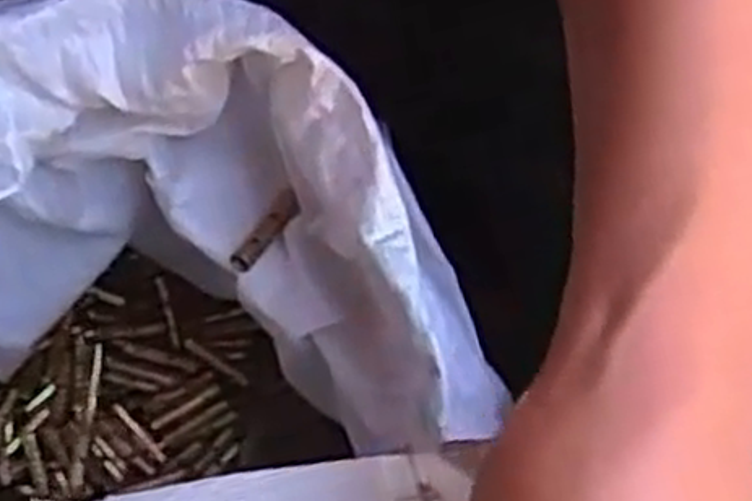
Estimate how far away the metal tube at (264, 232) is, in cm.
47.0
